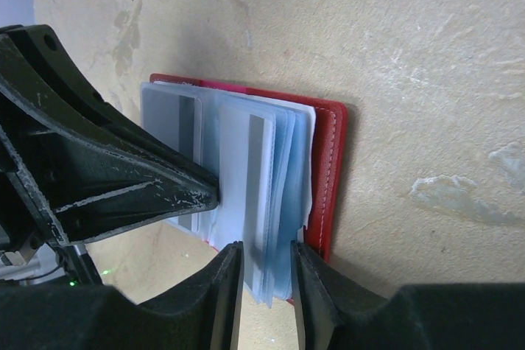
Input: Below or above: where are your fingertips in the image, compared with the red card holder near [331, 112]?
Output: below
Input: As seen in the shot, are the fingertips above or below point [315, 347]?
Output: above
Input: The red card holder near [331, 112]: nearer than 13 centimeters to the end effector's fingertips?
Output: yes
